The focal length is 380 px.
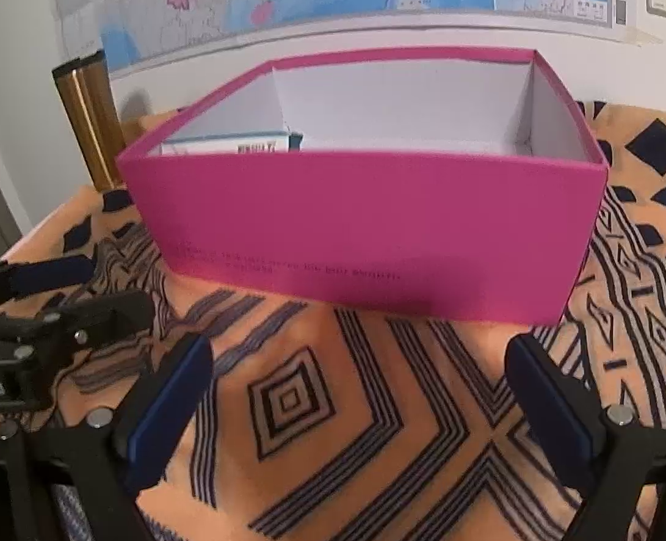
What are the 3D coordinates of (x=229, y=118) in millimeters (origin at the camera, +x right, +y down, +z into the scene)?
(-108, -152, 353)

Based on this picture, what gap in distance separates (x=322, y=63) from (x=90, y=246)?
33.1 cm

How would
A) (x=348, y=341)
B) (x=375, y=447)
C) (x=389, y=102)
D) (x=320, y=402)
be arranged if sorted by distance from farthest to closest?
(x=389, y=102) → (x=348, y=341) → (x=320, y=402) → (x=375, y=447)

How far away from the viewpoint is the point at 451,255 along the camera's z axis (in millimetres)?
191

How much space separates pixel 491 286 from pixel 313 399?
11.6cm

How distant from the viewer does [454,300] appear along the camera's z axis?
0.212m

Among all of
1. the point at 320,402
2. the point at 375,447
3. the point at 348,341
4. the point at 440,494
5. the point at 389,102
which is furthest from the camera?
the point at 389,102

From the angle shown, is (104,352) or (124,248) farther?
(124,248)

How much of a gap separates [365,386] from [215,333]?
0.356 feet

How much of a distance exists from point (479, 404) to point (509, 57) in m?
0.321

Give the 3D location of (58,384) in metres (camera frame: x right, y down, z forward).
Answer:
(-0.204, 0.089, 0.216)

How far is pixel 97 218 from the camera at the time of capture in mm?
407

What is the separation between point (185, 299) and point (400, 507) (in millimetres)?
211

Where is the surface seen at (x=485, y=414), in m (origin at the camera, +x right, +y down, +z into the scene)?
(0.076, 0.075, 0.171)

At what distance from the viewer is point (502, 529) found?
0.404 ft

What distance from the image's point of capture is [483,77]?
1.072 feet

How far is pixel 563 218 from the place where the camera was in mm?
151

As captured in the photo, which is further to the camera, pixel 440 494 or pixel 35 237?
pixel 35 237

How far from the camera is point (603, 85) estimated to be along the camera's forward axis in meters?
0.305

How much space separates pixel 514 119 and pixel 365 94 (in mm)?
168

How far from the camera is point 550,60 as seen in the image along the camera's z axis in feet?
1.036

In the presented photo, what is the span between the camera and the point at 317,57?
14.67 inches

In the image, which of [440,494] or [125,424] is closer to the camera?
[125,424]
